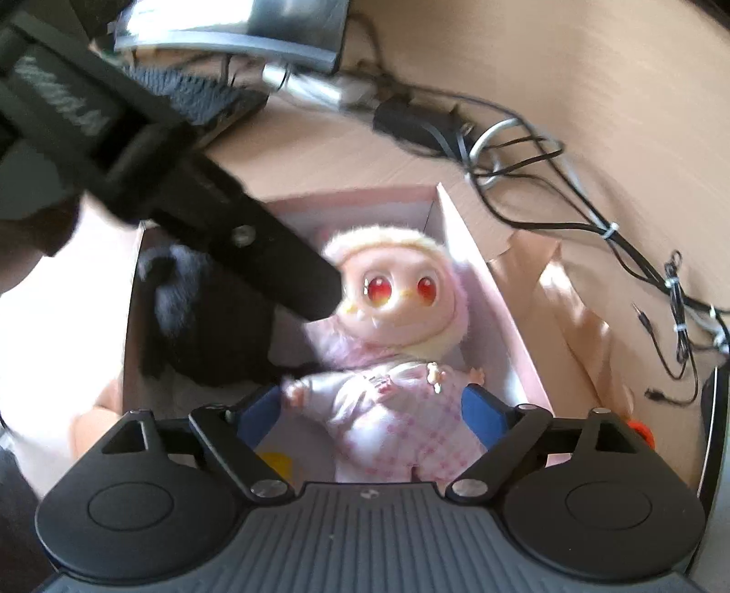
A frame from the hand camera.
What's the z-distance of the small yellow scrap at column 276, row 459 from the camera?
~6.6 in
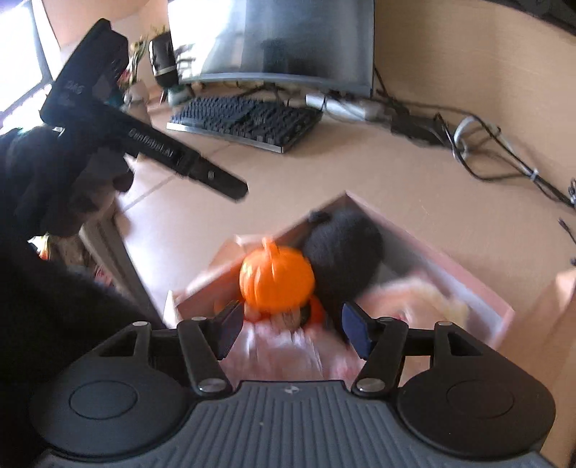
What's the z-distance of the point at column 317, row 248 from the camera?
~8.4 in
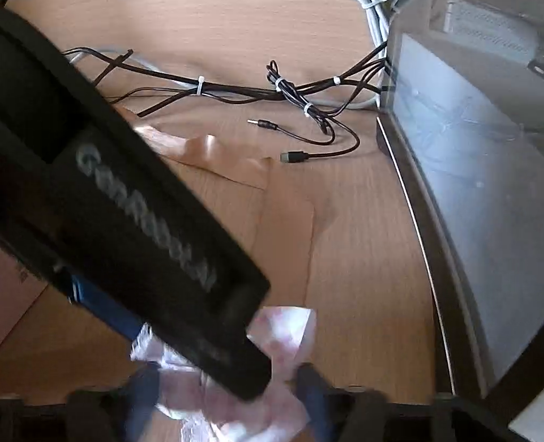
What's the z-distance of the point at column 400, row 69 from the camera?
~13.8 in
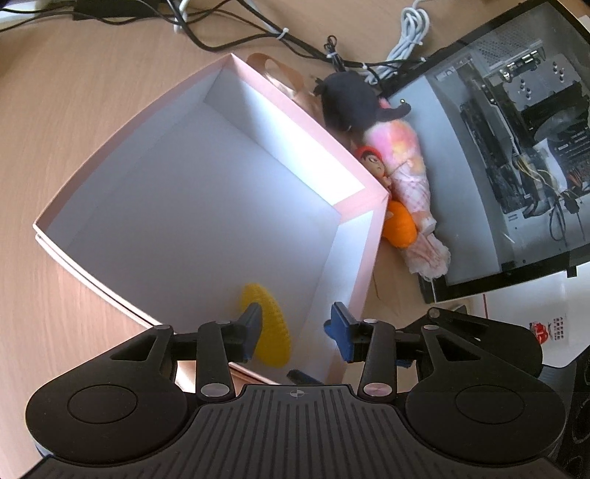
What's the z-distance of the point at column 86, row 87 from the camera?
~6.5 in
